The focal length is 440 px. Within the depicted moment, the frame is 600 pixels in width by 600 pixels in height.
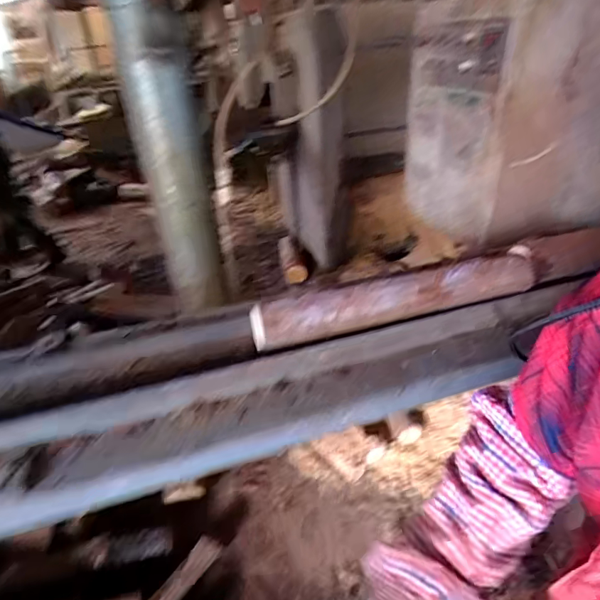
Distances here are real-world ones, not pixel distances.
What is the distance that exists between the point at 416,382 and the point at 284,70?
7.787 feet

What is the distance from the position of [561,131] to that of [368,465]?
117.6cm

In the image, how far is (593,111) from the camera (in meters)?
1.020

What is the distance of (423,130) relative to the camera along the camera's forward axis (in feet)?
4.240

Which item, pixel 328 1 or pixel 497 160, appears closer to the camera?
pixel 497 160

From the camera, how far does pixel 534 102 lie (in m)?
1.016

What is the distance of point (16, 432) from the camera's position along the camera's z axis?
22.61 inches

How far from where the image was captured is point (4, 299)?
226.5 centimetres

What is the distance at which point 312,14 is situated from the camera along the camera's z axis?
81.13 inches

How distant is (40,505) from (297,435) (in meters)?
0.314

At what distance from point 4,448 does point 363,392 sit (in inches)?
19.08

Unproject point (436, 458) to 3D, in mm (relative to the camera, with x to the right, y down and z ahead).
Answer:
(495, 575, 1589)

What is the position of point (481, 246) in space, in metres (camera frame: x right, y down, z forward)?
(0.448, -0.132, 1.077)

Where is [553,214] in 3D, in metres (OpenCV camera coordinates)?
(0.606, -0.205, 1.044)

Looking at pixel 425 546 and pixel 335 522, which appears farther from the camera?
pixel 335 522

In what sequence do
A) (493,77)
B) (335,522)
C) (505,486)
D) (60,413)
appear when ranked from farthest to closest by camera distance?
(335,522)
(493,77)
(60,413)
(505,486)

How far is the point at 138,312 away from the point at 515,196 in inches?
75.84

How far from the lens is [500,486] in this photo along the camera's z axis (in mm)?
364

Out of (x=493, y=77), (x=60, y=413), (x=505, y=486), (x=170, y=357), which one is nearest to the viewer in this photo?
(x=505, y=486)

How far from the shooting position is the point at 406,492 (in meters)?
1.511

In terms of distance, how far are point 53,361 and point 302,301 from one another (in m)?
0.413

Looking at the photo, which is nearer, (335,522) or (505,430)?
(505,430)

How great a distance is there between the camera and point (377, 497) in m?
1.491
